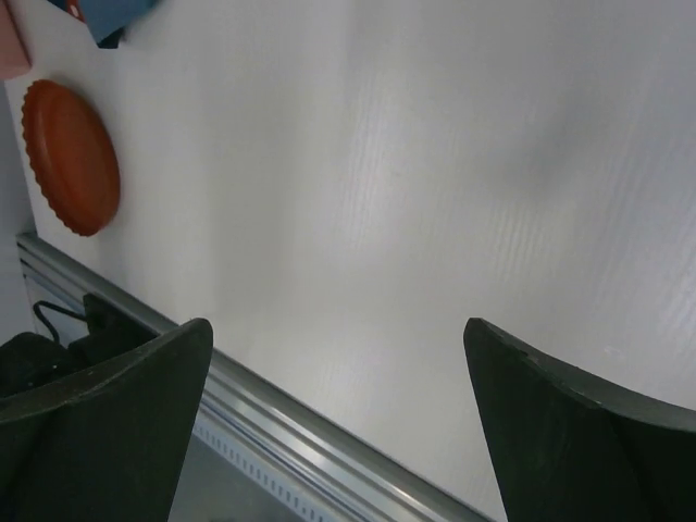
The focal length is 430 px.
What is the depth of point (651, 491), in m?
0.061
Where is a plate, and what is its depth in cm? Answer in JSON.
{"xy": [73, 163], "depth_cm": 48.8}
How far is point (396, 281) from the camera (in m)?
0.296
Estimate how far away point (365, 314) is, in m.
0.323
